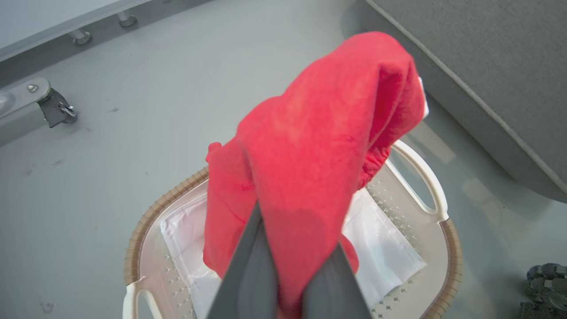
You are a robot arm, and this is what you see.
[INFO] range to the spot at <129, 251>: 19.0cm
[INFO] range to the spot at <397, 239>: 28.0cm
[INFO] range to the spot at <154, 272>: 20.4cm
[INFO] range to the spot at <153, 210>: 20.5cm
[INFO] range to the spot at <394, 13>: 36.6cm
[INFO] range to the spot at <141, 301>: 18.3cm
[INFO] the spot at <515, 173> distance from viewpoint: 35.8cm
